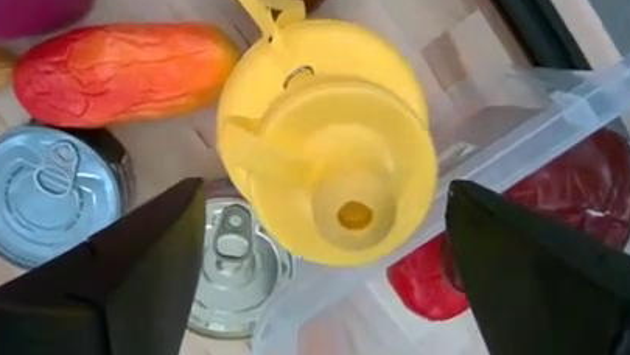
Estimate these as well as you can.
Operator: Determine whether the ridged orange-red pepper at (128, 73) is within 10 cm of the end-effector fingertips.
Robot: no
